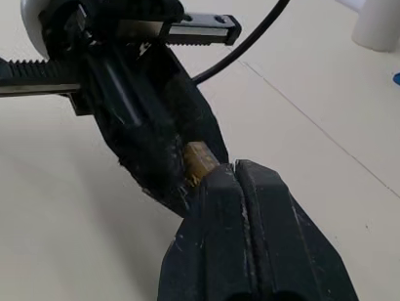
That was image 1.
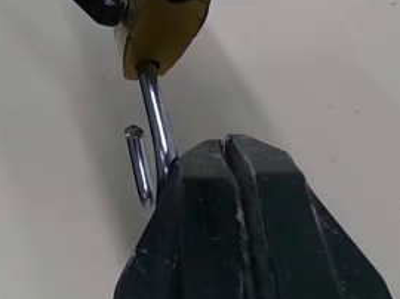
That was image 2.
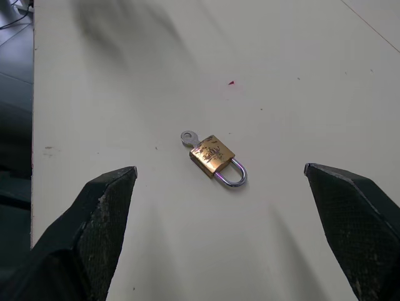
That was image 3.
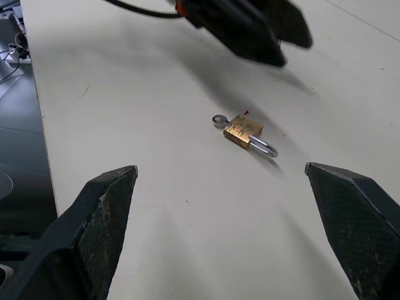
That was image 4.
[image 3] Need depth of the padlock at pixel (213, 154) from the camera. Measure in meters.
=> 0.174
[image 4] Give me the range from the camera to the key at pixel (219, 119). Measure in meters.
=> 0.206
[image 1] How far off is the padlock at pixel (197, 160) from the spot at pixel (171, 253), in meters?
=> 0.062
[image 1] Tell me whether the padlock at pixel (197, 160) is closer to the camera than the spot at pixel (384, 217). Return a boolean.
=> True
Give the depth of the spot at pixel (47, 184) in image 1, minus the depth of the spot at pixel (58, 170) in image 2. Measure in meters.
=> 0.048
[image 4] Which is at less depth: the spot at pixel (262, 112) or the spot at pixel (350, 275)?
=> spot at pixel (350, 275)
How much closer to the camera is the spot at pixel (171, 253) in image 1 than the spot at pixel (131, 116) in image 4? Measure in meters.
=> 0.141
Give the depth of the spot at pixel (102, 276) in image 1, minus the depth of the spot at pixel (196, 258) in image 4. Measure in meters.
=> 0.091
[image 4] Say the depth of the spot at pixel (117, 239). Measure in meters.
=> 0.079
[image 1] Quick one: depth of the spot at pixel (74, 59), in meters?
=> 0.155
